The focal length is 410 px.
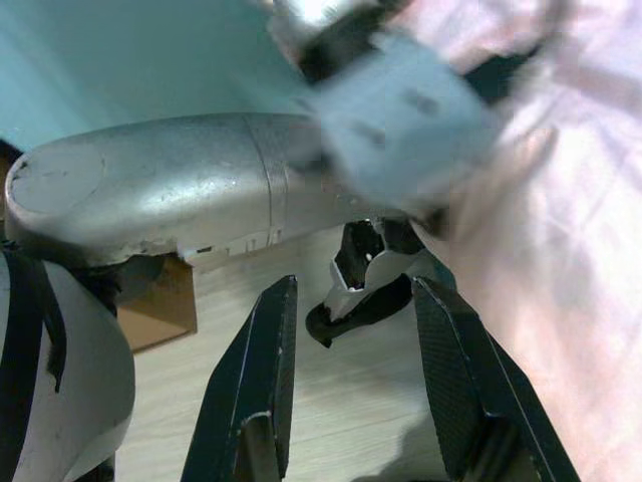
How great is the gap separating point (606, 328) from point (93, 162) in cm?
25.5

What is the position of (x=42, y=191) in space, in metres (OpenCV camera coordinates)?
(-0.151, -0.025, 0.222)

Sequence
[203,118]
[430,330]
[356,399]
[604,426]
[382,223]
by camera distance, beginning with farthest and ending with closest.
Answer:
[356,399]
[382,223]
[203,118]
[604,426]
[430,330]

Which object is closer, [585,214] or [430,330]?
[430,330]

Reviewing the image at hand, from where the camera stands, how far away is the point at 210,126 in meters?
0.251

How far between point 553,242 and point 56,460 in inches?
8.28

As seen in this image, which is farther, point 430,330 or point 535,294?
point 535,294

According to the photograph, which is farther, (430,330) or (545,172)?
(545,172)

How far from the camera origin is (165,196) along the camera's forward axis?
229mm

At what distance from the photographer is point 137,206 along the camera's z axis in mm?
226

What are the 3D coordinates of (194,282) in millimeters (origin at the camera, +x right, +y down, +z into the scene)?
(-310, 109, 996)

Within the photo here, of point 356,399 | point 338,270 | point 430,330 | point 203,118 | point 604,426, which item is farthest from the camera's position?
point 356,399

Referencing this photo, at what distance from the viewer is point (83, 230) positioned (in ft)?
0.727

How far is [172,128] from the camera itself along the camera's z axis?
0.807 ft

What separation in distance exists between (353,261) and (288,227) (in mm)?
219

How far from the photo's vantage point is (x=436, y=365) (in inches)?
3.61

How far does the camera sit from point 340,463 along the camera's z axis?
25.97 inches

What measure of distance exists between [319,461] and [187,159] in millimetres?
601

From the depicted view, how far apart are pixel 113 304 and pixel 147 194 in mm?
91

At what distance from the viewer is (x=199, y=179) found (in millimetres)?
234

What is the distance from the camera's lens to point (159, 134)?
24.2cm

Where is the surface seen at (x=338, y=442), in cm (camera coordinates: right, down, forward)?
(2.8, 33.5, 67.2)

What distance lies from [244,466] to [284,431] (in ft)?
0.043
